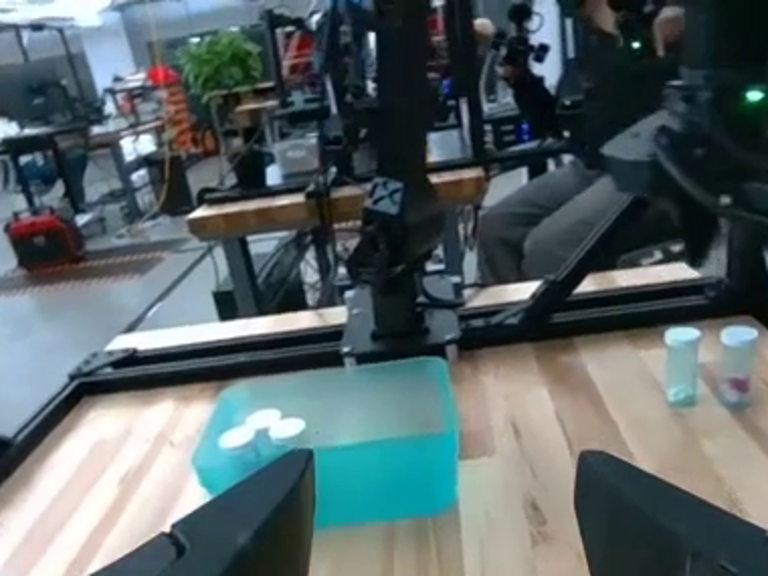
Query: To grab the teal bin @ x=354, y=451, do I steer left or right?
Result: From what I can see, left.
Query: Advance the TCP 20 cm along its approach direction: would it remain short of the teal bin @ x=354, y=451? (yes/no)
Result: Yes.
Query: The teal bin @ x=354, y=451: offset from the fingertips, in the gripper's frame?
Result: It's 4.1 cm to the left, 14.9 cm down and 30.2 cm forward.
